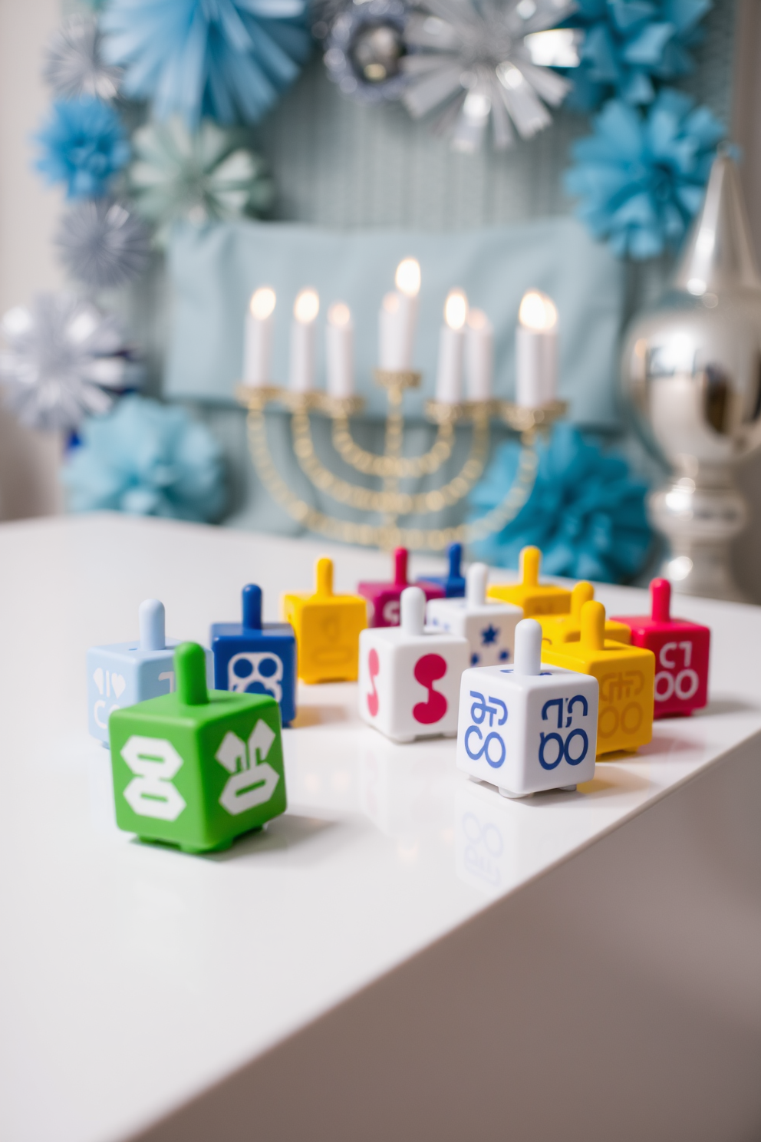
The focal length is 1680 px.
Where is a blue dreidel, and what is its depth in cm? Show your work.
Pixel: (131, 669)
Endpoints: (89, 729), (163, 604)
Size in the image = √((163 - 89)² + (729 - 604)²) = 145 px
Physical size ≈ 5.0 cm
Distance = focal length × physical size / size in the image = 1680 × 5.0 / 145 = 57.9 cm
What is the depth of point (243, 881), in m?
0.491
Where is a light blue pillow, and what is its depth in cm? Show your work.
Pixel: (363, 285)
Endpoints: (175, 296), (620, 306)
Size in the image = √((620 - 175)² + (306 - 296)²) = 445 px
Physical size ≈ 37.2 cm
Distance = focal length × physical size / size in the image = 1680 × 37.2 / 445 = 140.4 cm
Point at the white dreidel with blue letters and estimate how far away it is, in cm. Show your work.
Pixel: (527, 722)
Endpoints: (518, 624), (534, 790)
Size in the image = √((534 - 518)² + (790 - 624)²) = 167 px
Physical size ≈ 5.4 cm
Distance = focal length × physical size / size in the image = 1680 × 5.4 / 167 = 54.3 cm
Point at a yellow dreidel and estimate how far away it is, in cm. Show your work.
Pixel: (613, 681)
Endpoints: (582, 606), (643, 744)
Size in the image = √((643 - 582)² + (744 - 606)²) = 151 px
Physical size ≈ 5.3 cm
Distance = focal length × physical size / size in the image = 1680 × 5.3 / 151 = 59.0 cm
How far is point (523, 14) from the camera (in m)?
1.212
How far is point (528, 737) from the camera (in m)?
0.534
